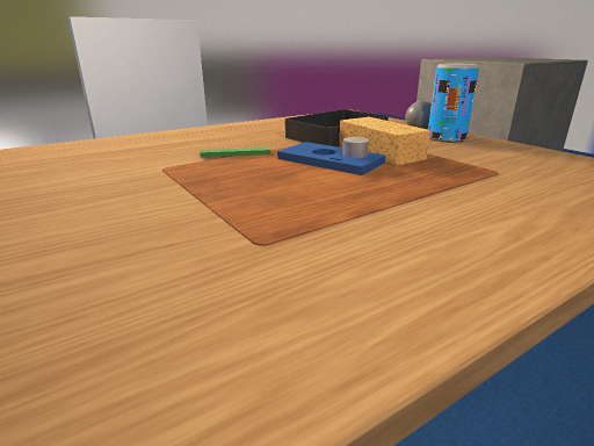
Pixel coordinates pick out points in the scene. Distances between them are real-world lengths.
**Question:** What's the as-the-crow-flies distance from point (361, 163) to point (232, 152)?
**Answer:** about 19.7 cm

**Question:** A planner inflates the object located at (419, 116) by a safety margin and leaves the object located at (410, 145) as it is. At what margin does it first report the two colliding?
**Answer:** about 11.9 cm

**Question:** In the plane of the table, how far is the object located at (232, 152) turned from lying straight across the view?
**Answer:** about 8 degrees

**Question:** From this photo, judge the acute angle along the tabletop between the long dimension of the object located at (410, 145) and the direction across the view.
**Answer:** about 59 degrees

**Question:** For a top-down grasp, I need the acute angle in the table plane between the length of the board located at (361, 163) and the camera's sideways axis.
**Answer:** about 36 degrees

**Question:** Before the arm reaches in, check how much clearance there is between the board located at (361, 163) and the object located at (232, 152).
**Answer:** about 2.5 cm

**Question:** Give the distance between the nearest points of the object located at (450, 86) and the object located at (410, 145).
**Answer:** about 10.8 cm

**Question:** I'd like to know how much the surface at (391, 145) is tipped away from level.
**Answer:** about 90 degrees

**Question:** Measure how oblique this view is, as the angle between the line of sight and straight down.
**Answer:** about 65 degrees

